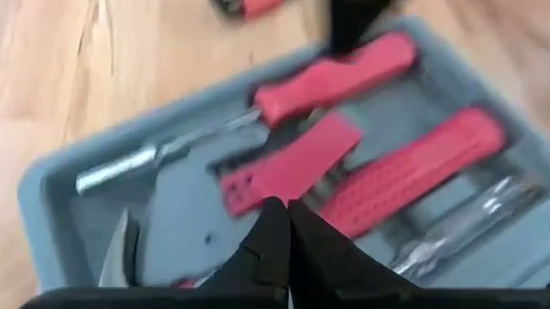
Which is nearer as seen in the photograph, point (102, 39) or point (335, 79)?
point (335, 79)

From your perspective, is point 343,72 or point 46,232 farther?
point 343,72

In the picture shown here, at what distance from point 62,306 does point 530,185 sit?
183mm

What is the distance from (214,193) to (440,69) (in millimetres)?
132

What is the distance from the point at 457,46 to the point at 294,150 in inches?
5.67

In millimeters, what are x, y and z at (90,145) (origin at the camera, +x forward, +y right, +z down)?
(138, -76, -4)

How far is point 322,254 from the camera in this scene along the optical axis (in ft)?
0.23

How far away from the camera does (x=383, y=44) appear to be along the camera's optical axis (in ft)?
0.60

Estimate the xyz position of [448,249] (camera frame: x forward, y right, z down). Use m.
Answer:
(0.138, 0.068, 0.038)

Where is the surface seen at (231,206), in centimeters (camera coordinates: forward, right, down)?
(13.6, -1.7, 2.0)

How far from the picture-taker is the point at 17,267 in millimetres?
136

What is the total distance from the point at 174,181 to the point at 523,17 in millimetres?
253

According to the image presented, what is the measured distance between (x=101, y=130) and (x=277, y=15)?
0.13 meters

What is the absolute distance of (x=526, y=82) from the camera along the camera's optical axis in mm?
210

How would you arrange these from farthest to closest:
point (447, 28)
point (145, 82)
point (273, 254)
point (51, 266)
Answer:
point (447, 28), point (145, 82), point (51, 266), point (273, 254)

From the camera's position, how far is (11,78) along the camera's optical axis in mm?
179

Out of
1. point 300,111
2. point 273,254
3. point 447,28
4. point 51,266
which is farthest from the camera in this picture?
point 447,28

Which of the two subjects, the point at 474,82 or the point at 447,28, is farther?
the point at 447,28

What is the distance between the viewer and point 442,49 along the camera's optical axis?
0.601 ft

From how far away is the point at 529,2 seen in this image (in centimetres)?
24.7

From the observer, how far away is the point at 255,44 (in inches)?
8.09

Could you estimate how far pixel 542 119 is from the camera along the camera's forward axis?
19.8 centimetres

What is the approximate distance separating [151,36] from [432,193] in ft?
0.57
